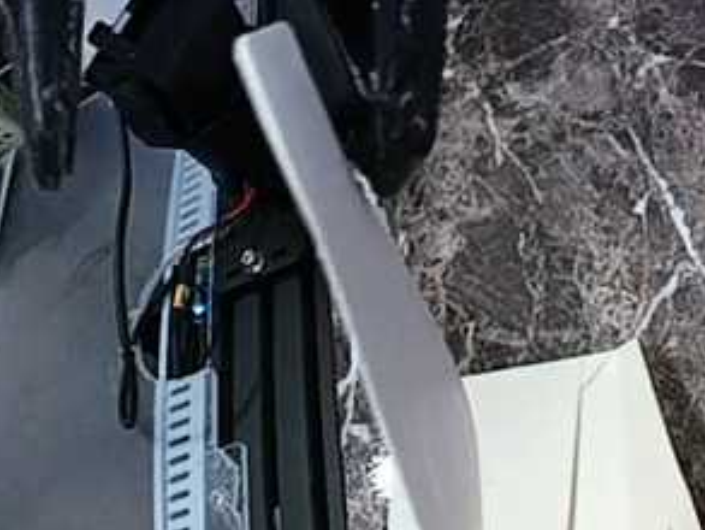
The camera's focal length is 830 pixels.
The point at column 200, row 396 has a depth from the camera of 468 mm.
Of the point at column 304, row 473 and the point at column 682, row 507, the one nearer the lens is the point at column 682, row 507.
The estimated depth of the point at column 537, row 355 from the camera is 363 mm.
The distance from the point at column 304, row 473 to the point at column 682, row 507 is 196 mm.
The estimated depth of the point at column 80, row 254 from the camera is 616 mm.
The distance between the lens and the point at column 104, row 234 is 609 mm.
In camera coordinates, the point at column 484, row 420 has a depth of 358 mm.
